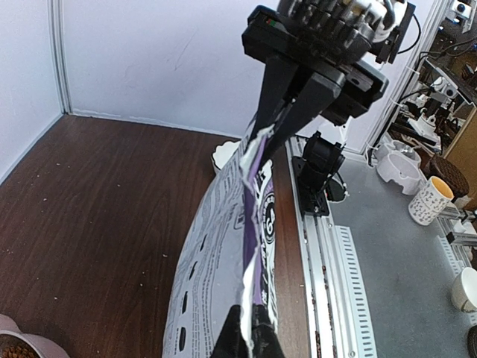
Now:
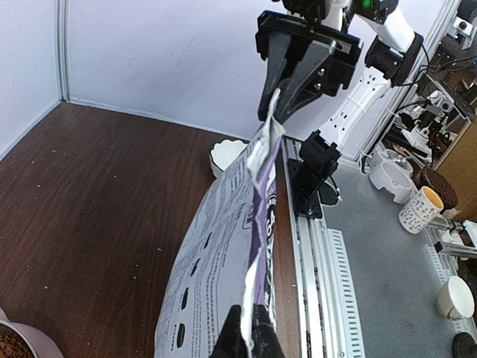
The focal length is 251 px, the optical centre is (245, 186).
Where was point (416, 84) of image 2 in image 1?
[417, 72]
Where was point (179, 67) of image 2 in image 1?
[177, 72]
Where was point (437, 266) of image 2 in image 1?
[449, 258]
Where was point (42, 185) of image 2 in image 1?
[48, 198]
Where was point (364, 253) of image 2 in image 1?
[373, 248]
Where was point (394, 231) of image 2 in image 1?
[404, 224]
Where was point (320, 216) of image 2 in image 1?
[327, 213]
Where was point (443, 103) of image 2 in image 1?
[447, 89]
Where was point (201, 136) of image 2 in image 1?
[203, 140]
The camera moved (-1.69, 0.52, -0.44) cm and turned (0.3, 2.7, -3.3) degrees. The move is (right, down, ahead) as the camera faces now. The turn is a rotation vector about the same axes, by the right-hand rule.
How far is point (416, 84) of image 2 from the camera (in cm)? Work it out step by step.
In image 1: (417, 72)
Lens distortion: too large to triangulate
Estimated depth ≈ 57.9 cm
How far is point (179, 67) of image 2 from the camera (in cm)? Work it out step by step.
In image 1: (177, 72)
Lens distortion: too large to triangulate
Estimated depth ≈ 62.0 cm
